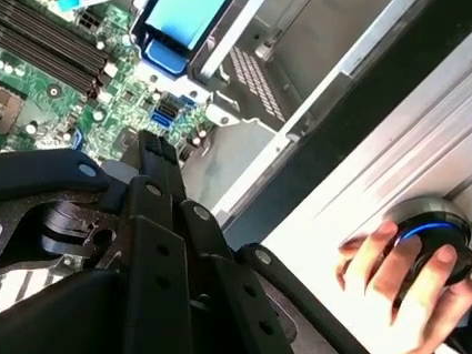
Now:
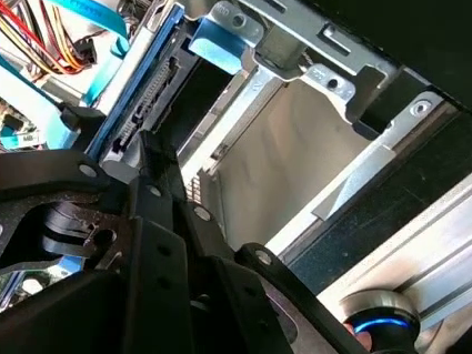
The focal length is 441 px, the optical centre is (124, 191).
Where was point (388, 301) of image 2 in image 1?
[437, 207]
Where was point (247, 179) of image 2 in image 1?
[313, 39]
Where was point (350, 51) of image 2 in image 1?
out of view
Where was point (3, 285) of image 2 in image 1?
hidden
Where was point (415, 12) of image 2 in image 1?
out of view
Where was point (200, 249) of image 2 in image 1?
on the gripper
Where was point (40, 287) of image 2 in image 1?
hidden
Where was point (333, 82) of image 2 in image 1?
out of view
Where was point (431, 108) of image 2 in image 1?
out of view
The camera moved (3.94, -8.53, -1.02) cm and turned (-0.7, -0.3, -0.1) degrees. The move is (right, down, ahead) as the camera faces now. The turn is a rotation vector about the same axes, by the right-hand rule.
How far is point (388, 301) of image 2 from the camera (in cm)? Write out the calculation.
Same point in image 1: (437, 207)
Lens distortion: small
Without the rotation = (437, 207) rotated by (0.7, 0.3, 0.1) degrees = (440, 202)
Shift in y = 202 - 301 = -99 px
Pixels from centre = 202 - 191 = 11 px
Depth = (focal length * move down - pixels from centre * move ahead) / shift = (441 * (-8.53) - 11 * (-1.02)) / (-99) = (-3761.73 - (-11.22)) / (-99) = -3750.51 / (-99) = 37.9 cm
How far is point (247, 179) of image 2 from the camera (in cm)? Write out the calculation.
Same point in image 1: (313, 39)
Lens distortion: small
Without the rotation = (313, 39) rotated by (0.7, 0.3, 0.1) degrees = (317, 33)
Shift in y = 33 - 179 = -146 px
Pixels from centre = 33 - 191 = -158 px
Depth = (focal length * move down - pixels from centre * move ahead) / shift = (441 * (-8.53) - (-158) * (-1.02)) / (-146) = (-3761.73 - 161.16) / (-146) = -3922.89 / (-146) = 26.9 cm
